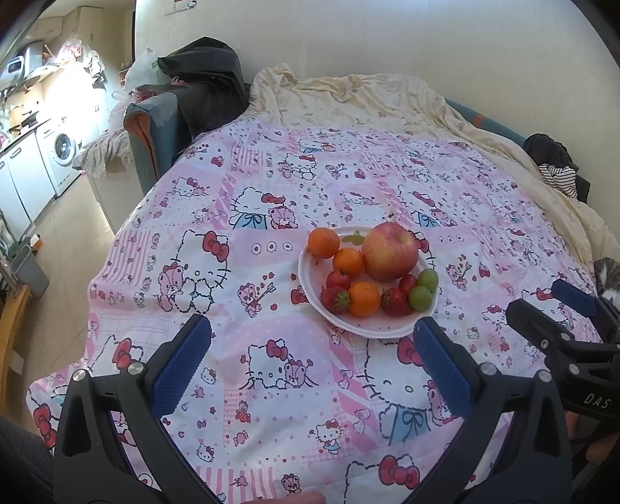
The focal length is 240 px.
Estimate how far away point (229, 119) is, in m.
0.931
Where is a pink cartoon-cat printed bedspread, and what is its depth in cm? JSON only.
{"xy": [271, 194], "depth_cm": 44.3}
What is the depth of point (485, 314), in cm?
27.9
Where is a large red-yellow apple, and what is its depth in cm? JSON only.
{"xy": [390, 252], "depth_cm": 29.1}
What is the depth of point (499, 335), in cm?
23.9
